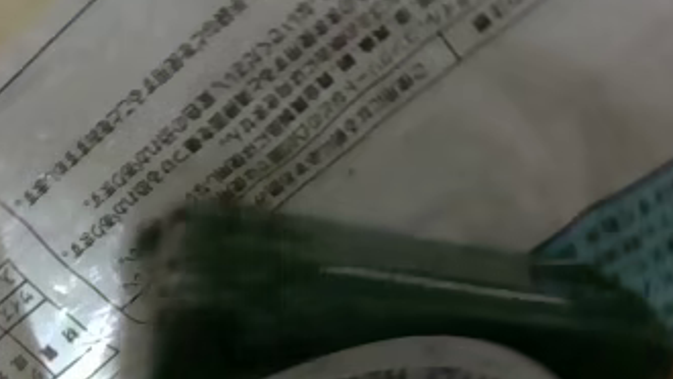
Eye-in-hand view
Question: what depth is the spot at [52, 27] at
Answer: Roughly 77 mm.

Question: From the camera, how far is the spot at [608, 51]?
Answer: Looks like 88 mm.

Question: Q: distance between the spot at [129, 62] and the spot at [461, 229]?
Answer: About 49 mm.

Question: Say the depth of the spot at [461, 229].
Answer: About 93 mm.

Question: Give the depth of the spot at [117, 312] relative to the camera.
Answer: Around 87 mm.

Question: Find the distance between the spot at [23, 208] and the camera.
Answer: Estimated at 82 mm.

Question: How far is the spot at [25, 274] away from the spot at [23, 208]?
Answer: Around 9 mm.

Question: camera to the spot at [129, 62] distance pls
Answer: 79 mm from the camera.

